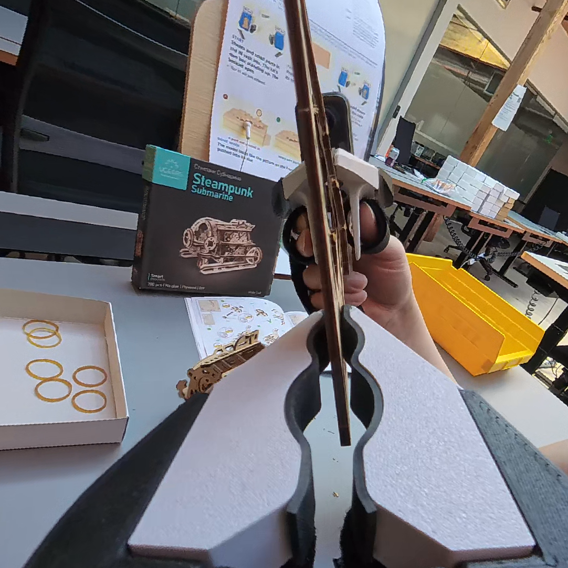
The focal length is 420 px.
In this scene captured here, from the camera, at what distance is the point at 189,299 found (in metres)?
0.606

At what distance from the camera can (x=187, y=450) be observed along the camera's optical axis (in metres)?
0.080

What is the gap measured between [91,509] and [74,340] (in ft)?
1.413

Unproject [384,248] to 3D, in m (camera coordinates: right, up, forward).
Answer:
(0.073, 0.023, 0.302)

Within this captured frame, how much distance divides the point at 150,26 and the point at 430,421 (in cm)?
142.7

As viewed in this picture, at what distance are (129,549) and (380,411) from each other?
5.1 centimetres

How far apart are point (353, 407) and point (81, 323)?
447mm

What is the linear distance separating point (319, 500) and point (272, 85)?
1.848 ft

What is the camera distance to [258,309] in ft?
2.046

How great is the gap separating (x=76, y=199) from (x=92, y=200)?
47 mm

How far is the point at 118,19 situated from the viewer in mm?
1241

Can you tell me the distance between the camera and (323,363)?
0.413 ft

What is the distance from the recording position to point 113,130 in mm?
1443

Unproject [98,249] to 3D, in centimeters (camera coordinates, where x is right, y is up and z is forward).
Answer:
(-24.9, 3.9, 64.0)

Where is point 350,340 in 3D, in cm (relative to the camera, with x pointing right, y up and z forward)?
(2.0, -1.7, 11.9)

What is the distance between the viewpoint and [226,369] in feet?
1.286

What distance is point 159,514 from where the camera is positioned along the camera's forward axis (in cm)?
6.8

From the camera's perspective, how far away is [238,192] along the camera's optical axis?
60.6cm
